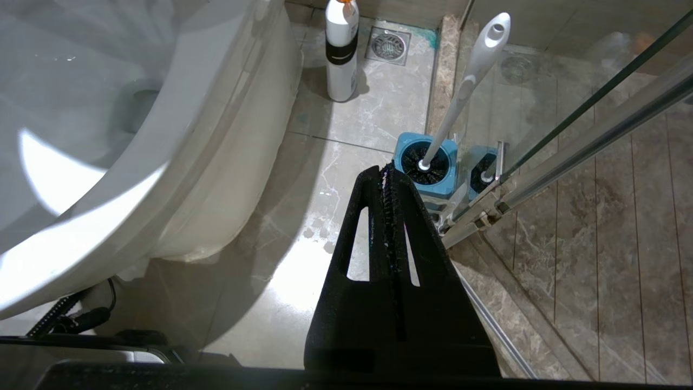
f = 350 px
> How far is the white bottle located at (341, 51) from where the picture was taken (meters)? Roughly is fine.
~0.65 meters
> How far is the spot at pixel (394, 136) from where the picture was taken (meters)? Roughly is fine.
~0.78 meters
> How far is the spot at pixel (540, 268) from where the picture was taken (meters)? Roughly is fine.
~0.66 meters
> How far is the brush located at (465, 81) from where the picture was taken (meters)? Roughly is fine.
~0.38 meters
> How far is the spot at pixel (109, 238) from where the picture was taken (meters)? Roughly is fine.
~0.29 meters
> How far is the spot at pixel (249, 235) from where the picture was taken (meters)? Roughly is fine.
~0.70 meters
